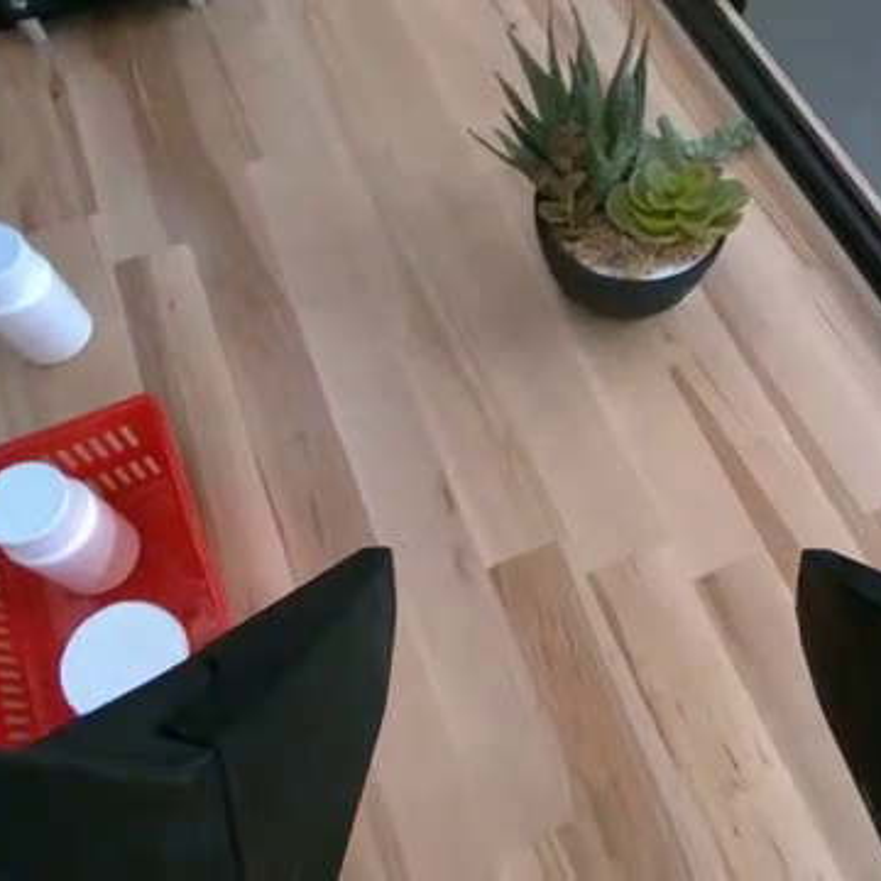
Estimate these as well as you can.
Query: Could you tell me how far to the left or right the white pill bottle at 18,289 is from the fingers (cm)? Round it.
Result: 25cm left
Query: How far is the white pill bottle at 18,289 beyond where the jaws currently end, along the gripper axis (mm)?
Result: roughly 280mm
